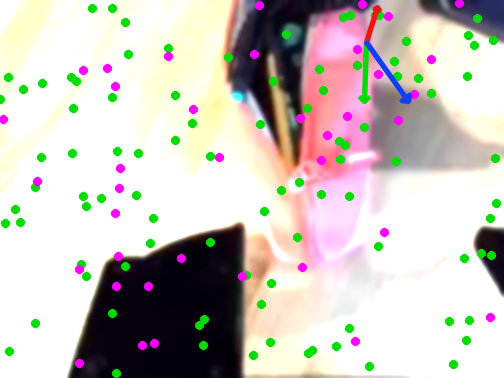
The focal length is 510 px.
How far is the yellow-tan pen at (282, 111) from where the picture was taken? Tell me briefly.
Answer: It's about 396 mm away.
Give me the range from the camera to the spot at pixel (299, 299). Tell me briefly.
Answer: 407 mm.
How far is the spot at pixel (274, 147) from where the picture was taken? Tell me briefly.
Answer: Around 335 mm.
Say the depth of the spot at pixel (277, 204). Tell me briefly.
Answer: It's 353 mm away.
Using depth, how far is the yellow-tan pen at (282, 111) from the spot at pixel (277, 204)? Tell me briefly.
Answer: Roughly 82 mm.
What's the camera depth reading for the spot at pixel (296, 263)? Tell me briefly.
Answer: The depth is 383 mm.
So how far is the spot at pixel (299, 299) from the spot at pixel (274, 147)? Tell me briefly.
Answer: Estimated: 138 mm.
